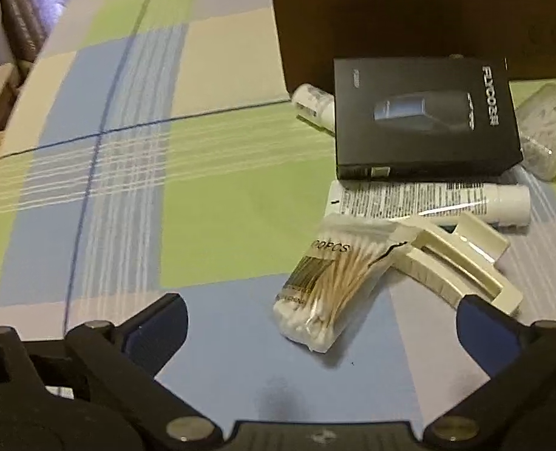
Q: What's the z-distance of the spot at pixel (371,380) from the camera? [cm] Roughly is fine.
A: 24 cm.
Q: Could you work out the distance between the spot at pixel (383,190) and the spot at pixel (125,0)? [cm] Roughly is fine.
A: Around 49 cm.
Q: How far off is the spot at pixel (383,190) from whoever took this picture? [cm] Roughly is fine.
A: Looks like 31 cm.
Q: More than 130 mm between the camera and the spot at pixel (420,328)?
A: yes
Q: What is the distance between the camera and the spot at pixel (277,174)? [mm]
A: The camera is 346 mm from the spot at pixel (277,174).
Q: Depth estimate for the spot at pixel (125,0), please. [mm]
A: I'd say 565 mm.
